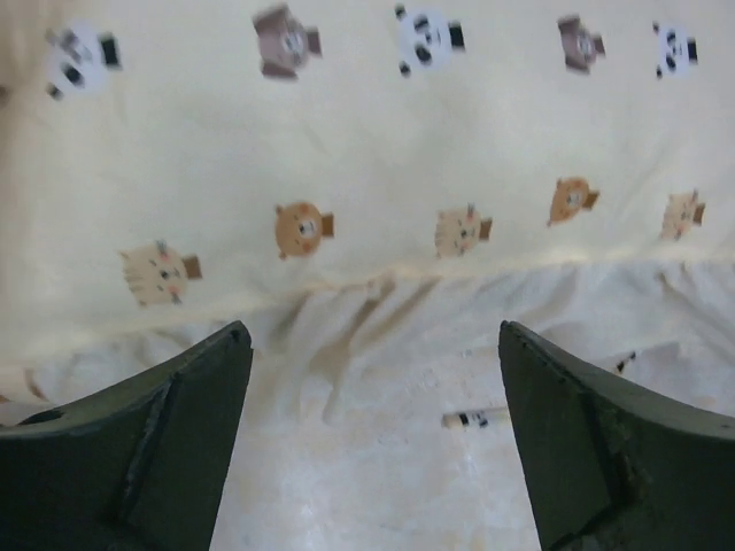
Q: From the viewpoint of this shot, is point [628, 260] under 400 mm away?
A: Yes.
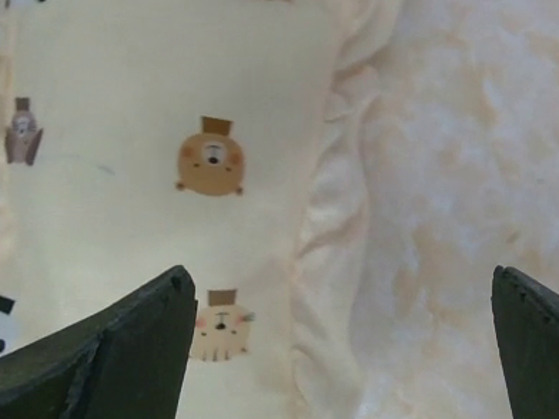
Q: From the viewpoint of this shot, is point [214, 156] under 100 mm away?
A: No.
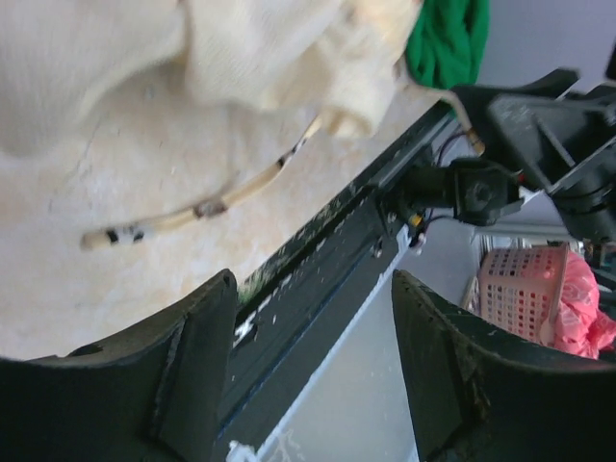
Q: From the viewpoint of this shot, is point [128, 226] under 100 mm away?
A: No.
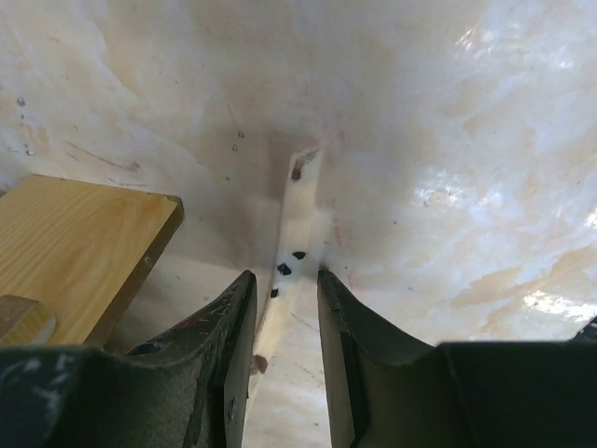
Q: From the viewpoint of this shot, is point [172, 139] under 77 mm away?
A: No.
